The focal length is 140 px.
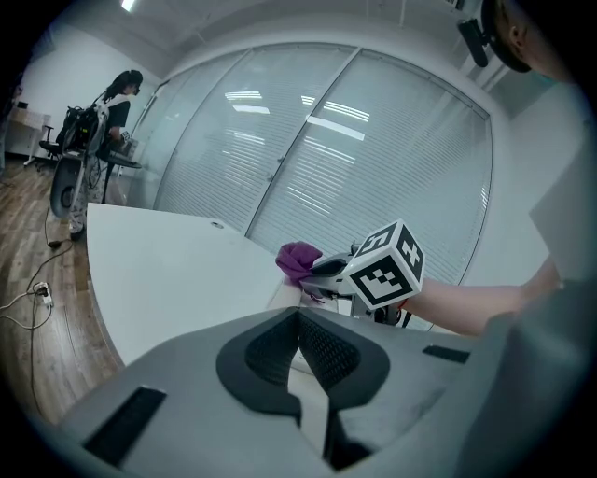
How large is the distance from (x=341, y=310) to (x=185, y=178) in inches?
49.62

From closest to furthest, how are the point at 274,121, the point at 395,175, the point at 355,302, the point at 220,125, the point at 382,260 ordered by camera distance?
the point at 382,260, the point at 355,302, the point at 395,175, the point at 274,121, the point at 220,125

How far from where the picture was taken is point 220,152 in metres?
0.742

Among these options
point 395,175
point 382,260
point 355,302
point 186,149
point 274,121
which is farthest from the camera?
point 186,149

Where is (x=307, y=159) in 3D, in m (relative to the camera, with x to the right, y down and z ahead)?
(0.045, -0.385, 0.632)

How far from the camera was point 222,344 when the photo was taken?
0.052 metres

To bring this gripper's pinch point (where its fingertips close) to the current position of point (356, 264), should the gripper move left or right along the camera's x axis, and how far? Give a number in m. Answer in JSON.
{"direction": "right", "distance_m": 0.055}

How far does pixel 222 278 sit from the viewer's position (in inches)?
12.16

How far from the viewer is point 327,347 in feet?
0.224

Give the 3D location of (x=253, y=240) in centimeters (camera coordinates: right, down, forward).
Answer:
(-23.3, 1.2, 71.2)

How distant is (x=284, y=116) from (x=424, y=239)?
950 mm

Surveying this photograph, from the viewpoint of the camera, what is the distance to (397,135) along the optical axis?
51.7cm

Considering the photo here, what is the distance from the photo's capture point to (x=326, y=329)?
0.072m

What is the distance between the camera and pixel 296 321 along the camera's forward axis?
96 millimetres

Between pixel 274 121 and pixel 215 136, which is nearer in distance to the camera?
pixel 274 121

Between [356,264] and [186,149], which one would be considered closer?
[356,264]

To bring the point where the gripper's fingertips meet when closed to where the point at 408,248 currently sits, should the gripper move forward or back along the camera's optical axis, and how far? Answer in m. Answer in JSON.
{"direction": "forward", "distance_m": 0.020}

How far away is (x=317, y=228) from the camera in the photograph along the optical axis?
0.633m

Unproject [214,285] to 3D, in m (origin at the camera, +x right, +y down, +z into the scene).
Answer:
(-0.183, 0.103, 0.273)

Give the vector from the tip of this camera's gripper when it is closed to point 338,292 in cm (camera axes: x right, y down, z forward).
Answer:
(5.1, 2.7, 8.6)

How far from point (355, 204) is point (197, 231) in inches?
25.68

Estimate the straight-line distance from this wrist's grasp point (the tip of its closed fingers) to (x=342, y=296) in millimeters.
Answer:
126

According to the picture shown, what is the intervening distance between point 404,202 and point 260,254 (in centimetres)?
67.8

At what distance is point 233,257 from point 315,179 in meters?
0.486

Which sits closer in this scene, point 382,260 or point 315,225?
point 382,260

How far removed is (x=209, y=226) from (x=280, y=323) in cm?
61.9

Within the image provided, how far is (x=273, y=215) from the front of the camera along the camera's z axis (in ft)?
2.239
